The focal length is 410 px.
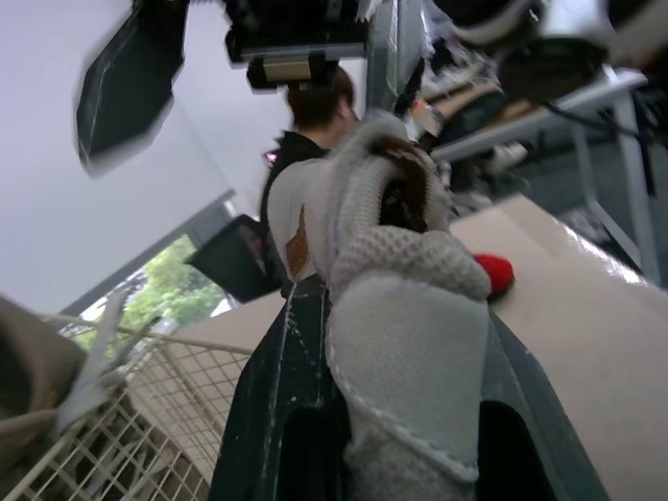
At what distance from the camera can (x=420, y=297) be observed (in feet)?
0.192

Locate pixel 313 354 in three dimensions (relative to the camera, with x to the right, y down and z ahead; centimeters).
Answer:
(-0.3, 1.6, 6.3)

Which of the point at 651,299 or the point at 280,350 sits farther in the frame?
the point at 651,299

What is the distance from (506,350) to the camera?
67mm

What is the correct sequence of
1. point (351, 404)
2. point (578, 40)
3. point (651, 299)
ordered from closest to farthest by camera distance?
point (351, 404) < point (578, 40) < point (651, 299)

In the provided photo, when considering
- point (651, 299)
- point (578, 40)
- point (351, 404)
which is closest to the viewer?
point (351, 404)

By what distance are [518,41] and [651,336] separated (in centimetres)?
24.9

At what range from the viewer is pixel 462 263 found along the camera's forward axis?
0.198 feet

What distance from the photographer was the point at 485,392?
60 mm

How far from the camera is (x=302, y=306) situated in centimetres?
6.9

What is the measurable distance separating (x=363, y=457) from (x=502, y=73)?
0.266 metres

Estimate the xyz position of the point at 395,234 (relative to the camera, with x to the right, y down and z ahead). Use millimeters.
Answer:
(9, -2, 62)

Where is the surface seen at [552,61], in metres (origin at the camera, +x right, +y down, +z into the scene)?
(0.129, -0.113, 0.244)

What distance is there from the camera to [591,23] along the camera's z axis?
0.231 metres

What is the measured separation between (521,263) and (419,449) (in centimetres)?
48.4

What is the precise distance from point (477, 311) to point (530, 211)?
60.6cm

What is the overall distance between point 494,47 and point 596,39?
0.056 m

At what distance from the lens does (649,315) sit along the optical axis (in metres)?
0.338

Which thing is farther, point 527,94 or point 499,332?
point 527,94

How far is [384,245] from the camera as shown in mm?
61

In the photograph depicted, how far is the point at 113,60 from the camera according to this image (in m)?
0.115

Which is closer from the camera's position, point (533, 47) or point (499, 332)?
point (499, 332)
